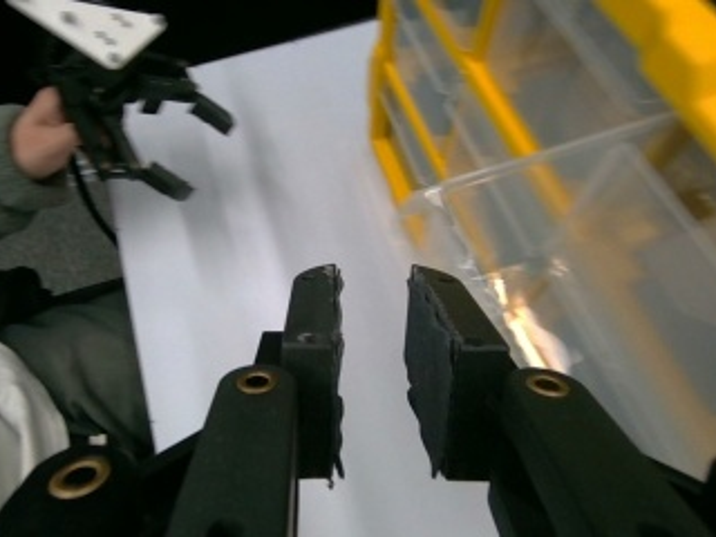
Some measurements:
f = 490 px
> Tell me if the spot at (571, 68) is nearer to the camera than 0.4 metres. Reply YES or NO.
YES
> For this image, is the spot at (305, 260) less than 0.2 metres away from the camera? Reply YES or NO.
NO
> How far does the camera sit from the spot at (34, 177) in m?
I'd say 0.400 metres.
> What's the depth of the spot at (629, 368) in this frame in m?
About 0.207 metres from the camera.
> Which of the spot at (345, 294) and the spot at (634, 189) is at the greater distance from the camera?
The spot at (345, 294) is farther.
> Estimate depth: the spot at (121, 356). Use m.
It's about 0.493 metres away.
